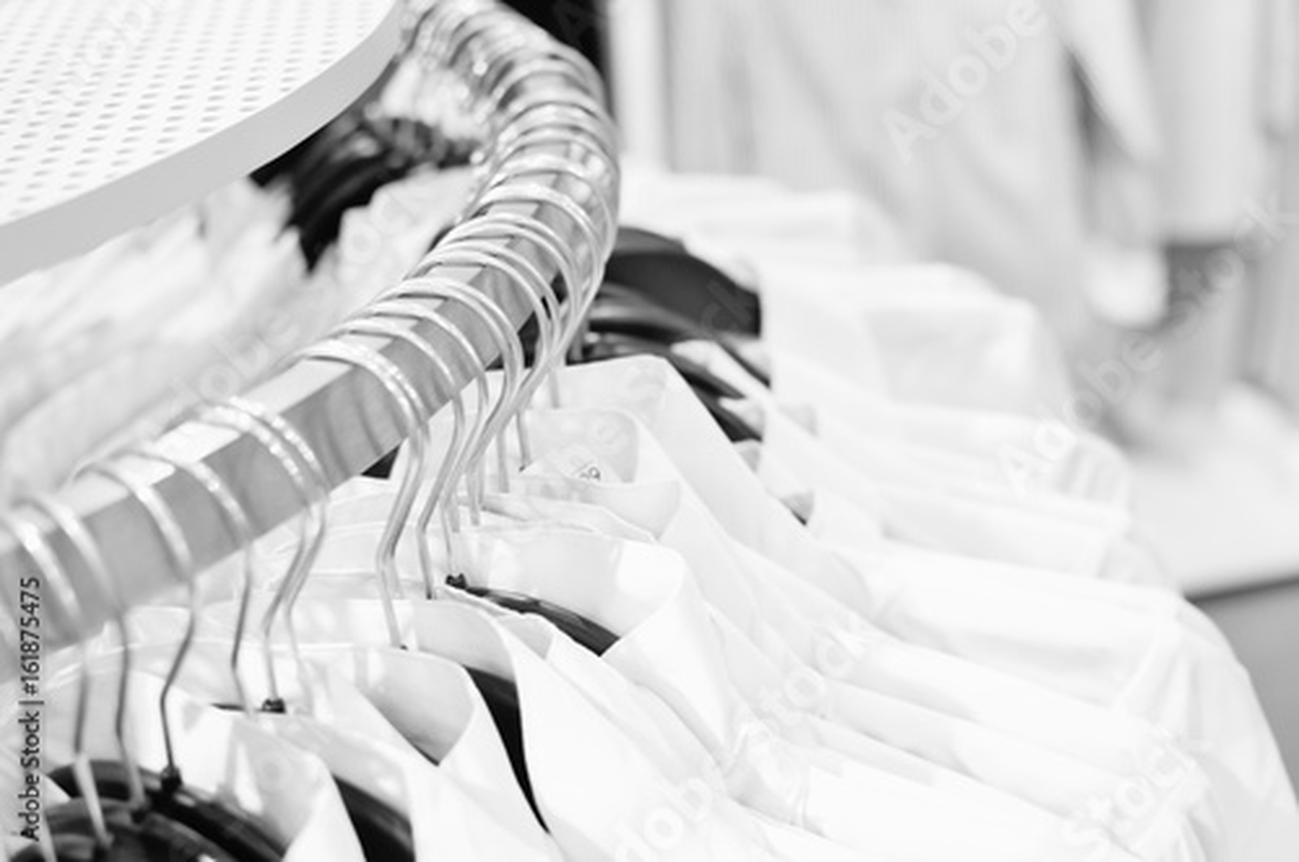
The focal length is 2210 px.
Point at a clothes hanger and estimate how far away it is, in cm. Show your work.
Pixel: (396, 523)
Opposite edges: (354, 346), (536, 808)
Size in pixels = √((536 - 354)² + (808 - 346)²) = 497 px
Physical size ≈ 14.5 cm
Depth = focal length · physical size / size in pixels = 2210 · 14.5 / 497 = 64.5 cm
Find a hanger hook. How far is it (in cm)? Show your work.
Pixel: (183, 577)
Opposite edges: (146, 484), (180, 782)
Size in pixels = √((180 - 146)² + (782 - 484)²) = 300 px
Physical size ≈ 7.4 cm
Depth = focal length · physical size / size in pixels = 2210 · 7.4 / 300 = 54.5 cm
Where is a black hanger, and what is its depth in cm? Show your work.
Pixel: (687, 369)
Opposite edges: (591, 336), (759, 432)
Size in pixels = √((759 - 591)² + (432 - 336)²) = 193 px
Physical size ≈ 7.2 cm
Depth = focal length · physical size / size in pixels = 2210 · 7.2 / 193 = 82.4 cm
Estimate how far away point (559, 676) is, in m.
0.629
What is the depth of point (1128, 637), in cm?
76.5
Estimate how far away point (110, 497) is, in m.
0.540
